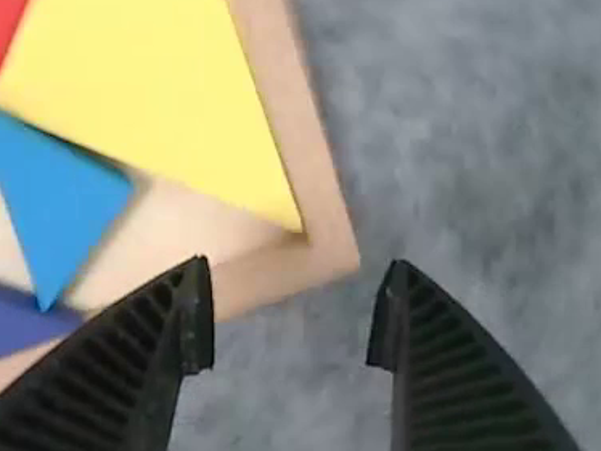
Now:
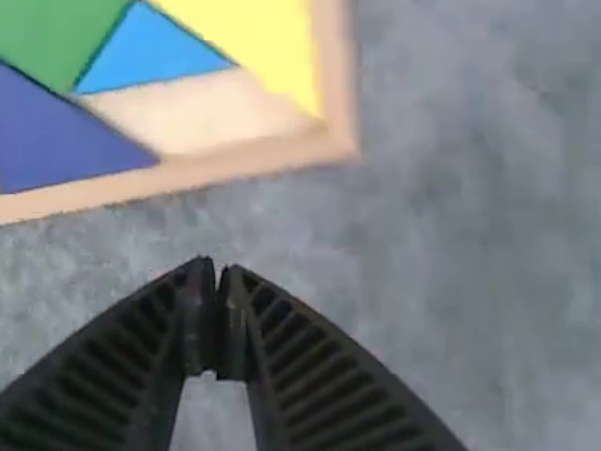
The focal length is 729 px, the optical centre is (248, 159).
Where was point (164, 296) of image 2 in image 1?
on the gripper
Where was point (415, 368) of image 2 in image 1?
out of view
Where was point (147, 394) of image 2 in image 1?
on the gripper
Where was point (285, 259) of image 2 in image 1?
hidden
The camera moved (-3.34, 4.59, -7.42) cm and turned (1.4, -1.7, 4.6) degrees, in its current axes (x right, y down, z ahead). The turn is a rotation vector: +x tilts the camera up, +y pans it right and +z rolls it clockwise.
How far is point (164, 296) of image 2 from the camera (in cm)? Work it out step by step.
In image 1: it moves with the camera, so can't triangulate
Depth by eye ≈ 12.0 cm
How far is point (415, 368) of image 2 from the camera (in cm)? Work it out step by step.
In image 1: out of view, so can't triangulate
Depth by eye ≈ 29.2 cm
